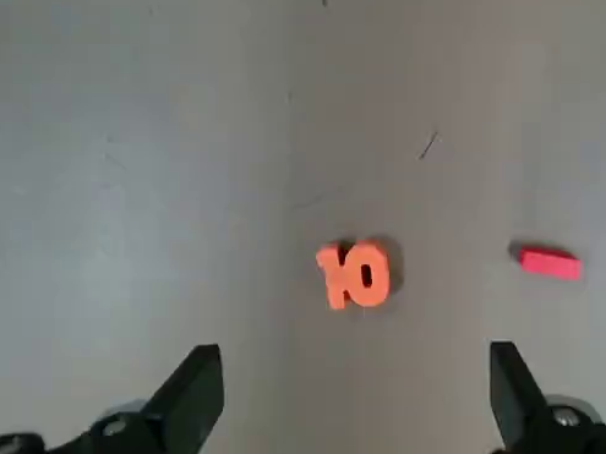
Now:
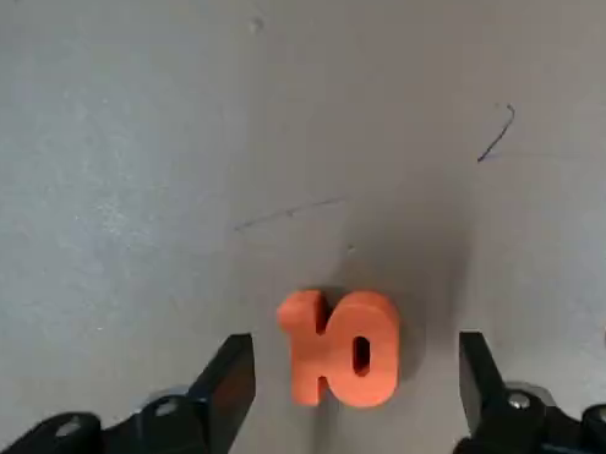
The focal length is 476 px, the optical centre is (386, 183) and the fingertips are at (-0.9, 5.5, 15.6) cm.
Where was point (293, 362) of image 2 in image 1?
[327, 284]
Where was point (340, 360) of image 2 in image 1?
[355, 279]
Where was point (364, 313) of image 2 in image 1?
[365, 252]
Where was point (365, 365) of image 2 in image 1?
[369, 280]
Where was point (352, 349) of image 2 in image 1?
[361, 272]
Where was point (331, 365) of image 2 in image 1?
[349, 283]
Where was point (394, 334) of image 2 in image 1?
[384, 261]
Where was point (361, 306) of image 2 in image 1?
[364, 248]
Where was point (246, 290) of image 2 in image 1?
[295, 247]
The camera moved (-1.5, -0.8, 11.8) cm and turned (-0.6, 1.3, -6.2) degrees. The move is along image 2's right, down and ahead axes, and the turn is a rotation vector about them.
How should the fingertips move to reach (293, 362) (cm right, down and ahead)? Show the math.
Match in image 1: (327, 284)
Lens distortion: small
Without the rotation = (327, 284) rotated by (0.6, -1.3, 6.2) degrees = (306, 272)
Parallax in y = 272 - 362 = -90 px
Pixels from centre = 272 - 183 = 89 px
Depth = (focal length * move down - pixels from centre * move ahead) / parallax = (476 * (-0.8) - 89 * 11.8) / (-90) = (-380.8 - 1050.2) / (-90) = -1431 / (-90) = 15.9 cm
Right of the camera = (x - centre x) * depth / focal length = (293 - 386) * 15.9 / 476 = -3.1 cm
Down from the camera = (y - centre y) * depth / focal length = (362 - 183) * 15.9 / 476 = 6.0 cm
Offset = (right, down, depth) - fingertips = (-3.1, 6.0, 15.9) - (-0.9, 5.5, 15.6) = (-2.2, 0.5, 0.3) cm
Between the fingers? maybe
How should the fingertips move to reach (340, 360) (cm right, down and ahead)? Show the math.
Match in image 1: (355, 279)
Lens distortion: small
Without the rotation = (355, 279) rotated by (0.6, -1.3, 6.2) degrees = (334, 270)
Parallax in y = 270 - 360 = -90 px
Pixels from centre = 270 - 183 = 87 px
Depth = (focal length * move down - pixels from centre * move ahead) / parallax = (476 * (-0.8) - 87 * 11.8) / (-90) = (-380.8 - 1026.6) / (-90) = -1407.4 / (-90) = 15.6 cm
Right of the camera = (x - centre x) * depth / focal length = (340 - 386) * 15.6 / 476 = -1.5 cm
Down from the camera = (y - centre y) * depth / focal length = (360 - 183) * 15.6 / 476 = 5.8 cm
Offset = (right, down, depth) - fingertips = (-1.5, 5.8, 15.6) - (-0.9, 5.5, 15.6) = (-0.6, 0.3, 0.0) cm
Between the fingers? yes
